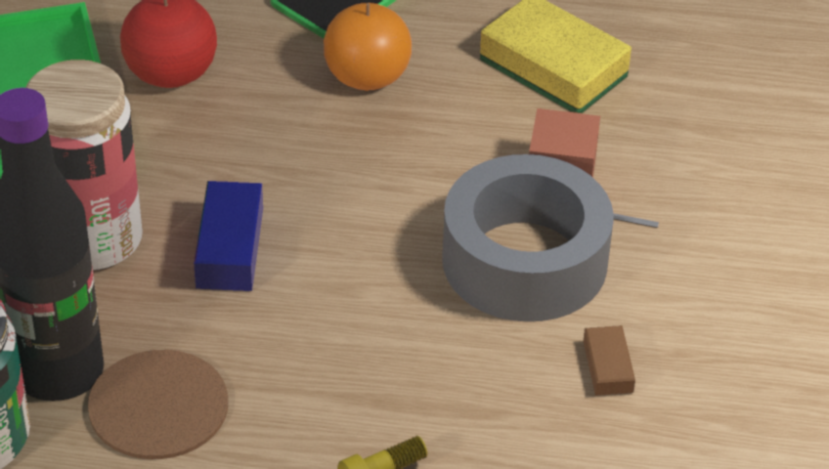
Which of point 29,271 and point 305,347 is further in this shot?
point 305,347

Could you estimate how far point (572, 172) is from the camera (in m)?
1.465

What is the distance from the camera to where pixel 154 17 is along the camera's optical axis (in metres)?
1.549

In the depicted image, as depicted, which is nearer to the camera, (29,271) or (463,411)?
(29,271)

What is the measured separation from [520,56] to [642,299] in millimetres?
239

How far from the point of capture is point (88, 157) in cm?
137.5

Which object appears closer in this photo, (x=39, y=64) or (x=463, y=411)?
(x=463, y=411)

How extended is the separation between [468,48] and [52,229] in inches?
18.41

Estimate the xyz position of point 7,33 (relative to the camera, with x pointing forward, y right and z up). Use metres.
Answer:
(1.628, -0.315, 0.155)

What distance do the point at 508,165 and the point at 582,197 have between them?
2.30 inches

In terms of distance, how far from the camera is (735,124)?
5.172 ft

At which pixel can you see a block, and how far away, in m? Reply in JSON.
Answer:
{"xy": [609, 361], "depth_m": 1.386}

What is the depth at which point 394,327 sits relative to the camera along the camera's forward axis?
1.423 meters

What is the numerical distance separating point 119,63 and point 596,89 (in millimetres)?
364

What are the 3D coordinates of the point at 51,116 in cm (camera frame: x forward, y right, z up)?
(135.9, -23.4, 7.6)

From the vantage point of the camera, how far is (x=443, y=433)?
1359mm

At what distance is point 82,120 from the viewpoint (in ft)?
4.454

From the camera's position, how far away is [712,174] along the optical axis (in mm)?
1537
